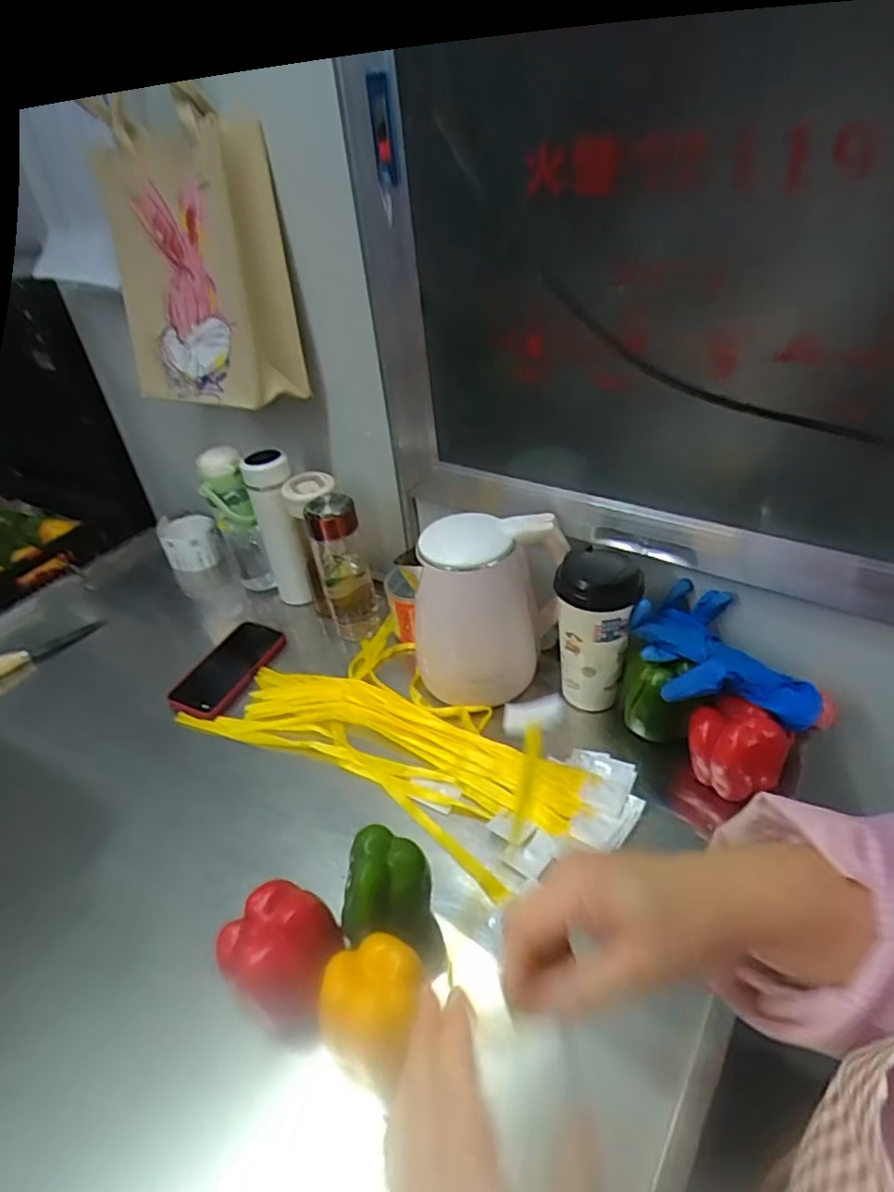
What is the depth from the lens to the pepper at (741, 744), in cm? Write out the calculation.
Edges: (687, 745), (794, 745)
Real span parallel to the image plane: about 10.4 cm
Span in the image = 794 - 687 = 107 px
Focal length: about 640 px
Depth = focal length * real span / span in the image = 640 * 10.4 / 107 = 62.2 cm
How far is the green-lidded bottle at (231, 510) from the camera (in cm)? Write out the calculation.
Edges: (213, 448), (254, 593)
Real span parallel to the image plane: about 22.2 cm
Span in the image = sqrt((254 - 213)^2 + (593 - 448)^2) = 151 px
Depth = focal length * real span / span in the image = 640 * 22.2 / 151 = 94.1 cm
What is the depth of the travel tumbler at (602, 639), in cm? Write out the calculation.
Edges: (612, 551), (572, 708)
Real span parallel to the image plane: about 18.1 cm
Span in the image = sqrt((612 - 572)^2 + (708 - 551)^2) = 162 px
Depth = focal length * real span / span in the image = 640 * 18.1 / 162 = 71.5 cm
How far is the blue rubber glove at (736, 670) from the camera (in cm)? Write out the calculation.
Edges: (673, 584), (808, 731)
Real span parallel to the image plane: about 20.0 cm
Span in the image = sqrt((808 - 673)^2 + (731 - 584)^2) = 200 px
Depth = focal length * real span / span in the image = 640 * 20.0 / 200 = 64.0 cm
